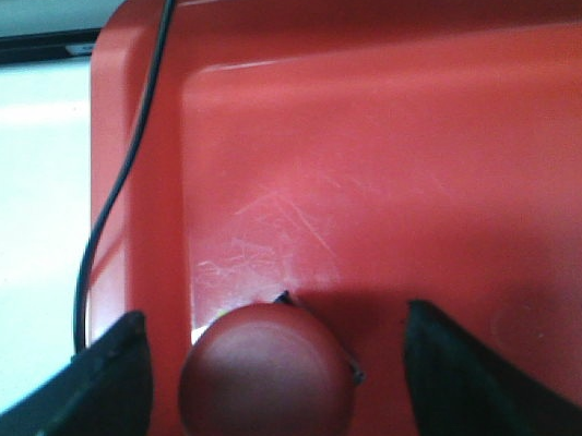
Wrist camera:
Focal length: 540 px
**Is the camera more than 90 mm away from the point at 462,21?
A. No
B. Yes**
B

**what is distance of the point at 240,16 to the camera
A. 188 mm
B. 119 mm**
A

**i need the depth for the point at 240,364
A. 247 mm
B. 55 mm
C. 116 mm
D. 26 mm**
C

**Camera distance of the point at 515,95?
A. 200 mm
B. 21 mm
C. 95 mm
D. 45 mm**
A

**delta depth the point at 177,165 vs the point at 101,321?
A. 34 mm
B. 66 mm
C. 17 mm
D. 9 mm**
A

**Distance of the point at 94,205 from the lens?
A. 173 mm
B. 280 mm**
A

